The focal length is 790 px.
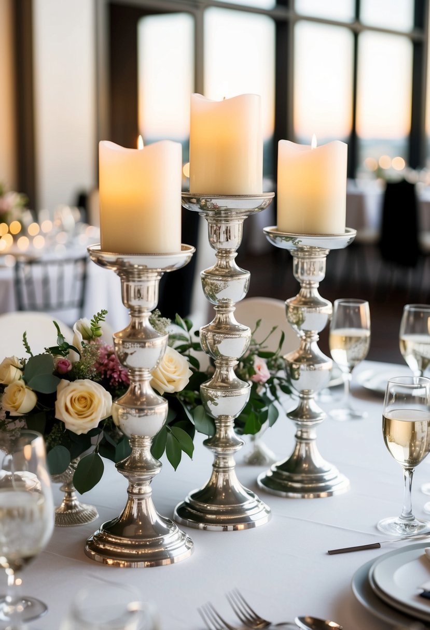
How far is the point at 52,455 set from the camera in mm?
1005

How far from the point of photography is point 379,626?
2.63 feet

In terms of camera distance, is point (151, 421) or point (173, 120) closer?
point (151, 421)

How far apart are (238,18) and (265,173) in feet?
6.63

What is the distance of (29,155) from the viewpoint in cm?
662

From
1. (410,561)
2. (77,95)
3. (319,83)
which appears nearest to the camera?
(410,561)

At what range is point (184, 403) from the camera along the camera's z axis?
3.77 feet

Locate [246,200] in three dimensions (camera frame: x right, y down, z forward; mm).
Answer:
(40, -148, 1021)

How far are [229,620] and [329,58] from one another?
9.91 meters

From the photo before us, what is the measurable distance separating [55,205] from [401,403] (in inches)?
242

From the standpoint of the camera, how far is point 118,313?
12.8 ft

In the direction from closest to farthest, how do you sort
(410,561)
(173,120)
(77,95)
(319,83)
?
(410,561) < (77,95) < (173,120) < (319,83)

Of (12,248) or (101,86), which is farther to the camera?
(101,86)

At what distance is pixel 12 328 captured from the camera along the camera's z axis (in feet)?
6.09

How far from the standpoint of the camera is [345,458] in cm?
133

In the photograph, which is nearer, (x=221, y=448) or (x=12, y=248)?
(x=221, y=448)

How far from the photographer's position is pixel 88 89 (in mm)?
7016

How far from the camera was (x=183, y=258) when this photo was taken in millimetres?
916

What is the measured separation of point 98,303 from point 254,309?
70.6 inches

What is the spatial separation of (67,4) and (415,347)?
6069mm

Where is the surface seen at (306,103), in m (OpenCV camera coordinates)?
(1.15, -2.67, 9.94)

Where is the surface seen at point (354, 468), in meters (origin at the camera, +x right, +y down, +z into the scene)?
(0.23, 0.25, 1.28)

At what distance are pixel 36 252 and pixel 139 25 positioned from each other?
16.1ft
